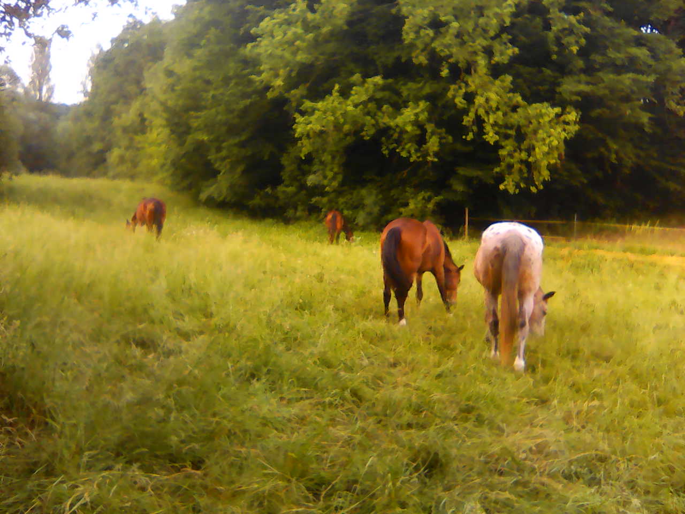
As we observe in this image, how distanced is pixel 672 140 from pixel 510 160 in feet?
30.4

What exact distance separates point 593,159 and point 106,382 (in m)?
18.8

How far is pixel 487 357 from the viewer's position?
555 centimetres

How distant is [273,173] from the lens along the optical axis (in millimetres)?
21984

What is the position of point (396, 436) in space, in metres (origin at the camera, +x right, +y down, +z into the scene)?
(0.38, 1.25, 3.92)

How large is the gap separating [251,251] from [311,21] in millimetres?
9460

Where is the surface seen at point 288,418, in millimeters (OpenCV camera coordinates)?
(-392, 1179, 4090)

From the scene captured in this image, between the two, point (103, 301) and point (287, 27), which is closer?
point (103, 301)

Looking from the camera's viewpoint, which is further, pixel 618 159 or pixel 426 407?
pixel 618 159

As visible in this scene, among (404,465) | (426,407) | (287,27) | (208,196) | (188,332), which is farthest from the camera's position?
(208,196)

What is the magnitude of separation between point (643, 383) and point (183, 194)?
21.1 metres

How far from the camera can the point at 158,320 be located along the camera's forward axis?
18.0 feet

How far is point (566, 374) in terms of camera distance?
5.27 meters

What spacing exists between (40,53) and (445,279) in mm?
5970

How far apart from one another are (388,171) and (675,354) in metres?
13.1

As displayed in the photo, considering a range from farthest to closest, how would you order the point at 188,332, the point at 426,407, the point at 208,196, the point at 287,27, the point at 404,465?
the point at 208,196 > the point at 287,27 > the point at 188,332 > the point at 426,407 > the point at 404,465

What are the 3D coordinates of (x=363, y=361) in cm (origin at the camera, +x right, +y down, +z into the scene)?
(19, 95, 511)

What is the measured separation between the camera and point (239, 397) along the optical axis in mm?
4168

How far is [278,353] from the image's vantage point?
16.2ft

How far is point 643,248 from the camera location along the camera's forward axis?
42.4 ft

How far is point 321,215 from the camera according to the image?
1933 cm

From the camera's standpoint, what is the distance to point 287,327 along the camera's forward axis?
5.61 m

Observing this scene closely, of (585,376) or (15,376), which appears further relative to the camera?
(585,376)
